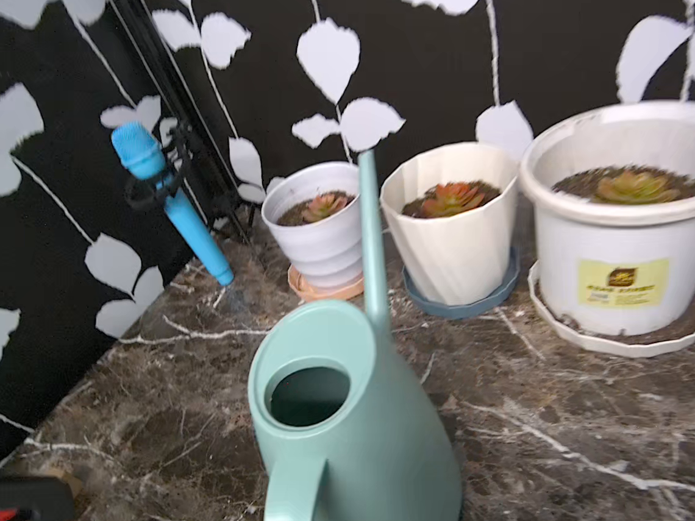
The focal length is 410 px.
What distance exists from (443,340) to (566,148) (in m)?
0.213

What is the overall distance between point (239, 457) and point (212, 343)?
0.600ft

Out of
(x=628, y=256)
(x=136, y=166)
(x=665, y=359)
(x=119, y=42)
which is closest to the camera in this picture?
(x=628, y=256)

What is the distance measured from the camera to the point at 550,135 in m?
0.396

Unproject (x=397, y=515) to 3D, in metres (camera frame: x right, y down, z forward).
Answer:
(0.029, 0.140, 0.226)

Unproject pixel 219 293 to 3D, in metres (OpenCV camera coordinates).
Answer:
(-0.195, 0.050, 0.634)

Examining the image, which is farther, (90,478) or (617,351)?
(90,478)

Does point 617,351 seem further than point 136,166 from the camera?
No

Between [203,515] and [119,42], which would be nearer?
[203,515]

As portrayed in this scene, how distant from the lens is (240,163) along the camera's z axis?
32.49 inches

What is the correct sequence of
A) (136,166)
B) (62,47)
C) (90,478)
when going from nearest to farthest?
(90,478), (136,166), (62,47)

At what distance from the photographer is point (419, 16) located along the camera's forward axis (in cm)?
55.1

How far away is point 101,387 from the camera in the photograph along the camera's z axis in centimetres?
54.8

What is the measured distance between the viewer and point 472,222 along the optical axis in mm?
374

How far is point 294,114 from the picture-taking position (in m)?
0.714

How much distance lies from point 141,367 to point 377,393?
0.455 m

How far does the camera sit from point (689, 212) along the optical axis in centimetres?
27.3

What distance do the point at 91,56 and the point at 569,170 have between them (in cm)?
67.9

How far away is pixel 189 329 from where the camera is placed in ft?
1.917

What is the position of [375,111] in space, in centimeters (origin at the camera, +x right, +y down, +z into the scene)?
(4.4, -20.6, 65.1)

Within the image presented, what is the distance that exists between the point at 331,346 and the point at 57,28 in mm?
650

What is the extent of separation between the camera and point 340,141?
0.707 m

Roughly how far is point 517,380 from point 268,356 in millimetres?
246
